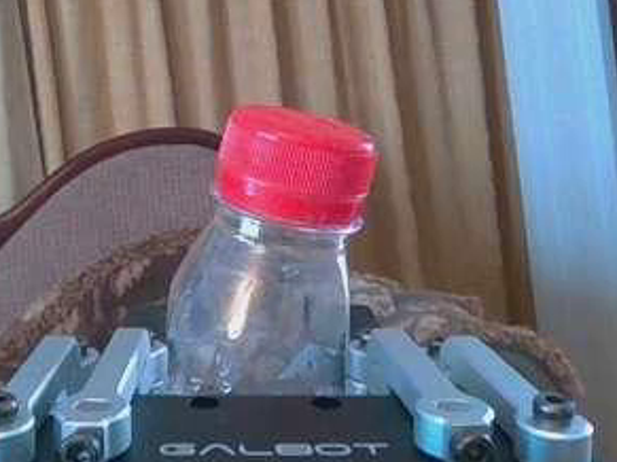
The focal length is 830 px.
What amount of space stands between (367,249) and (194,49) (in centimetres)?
81.4

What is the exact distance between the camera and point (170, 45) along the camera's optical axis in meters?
2.45

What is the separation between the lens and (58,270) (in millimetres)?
1802

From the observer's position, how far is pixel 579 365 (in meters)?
2.19

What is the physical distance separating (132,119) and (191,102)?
0.19m

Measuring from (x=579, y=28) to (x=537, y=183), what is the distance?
1.470 ft

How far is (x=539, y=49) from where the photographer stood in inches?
84.78

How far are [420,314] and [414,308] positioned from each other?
1.81 inches

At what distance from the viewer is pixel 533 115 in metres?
2.23

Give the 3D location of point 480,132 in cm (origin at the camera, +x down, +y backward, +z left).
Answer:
(-32.3, -274.6, -54.8)

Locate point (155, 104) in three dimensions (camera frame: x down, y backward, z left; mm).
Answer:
(-376, -2431, 455)

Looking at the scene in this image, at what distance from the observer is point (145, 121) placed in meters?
2.42

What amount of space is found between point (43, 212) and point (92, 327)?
37.3 centimetres

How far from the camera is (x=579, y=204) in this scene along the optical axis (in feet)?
6.91

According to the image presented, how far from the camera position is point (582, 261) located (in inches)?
84.19

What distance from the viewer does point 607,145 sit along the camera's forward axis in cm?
197.1

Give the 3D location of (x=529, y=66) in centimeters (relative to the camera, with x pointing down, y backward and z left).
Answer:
(-43.1, -220.8, -57.0)
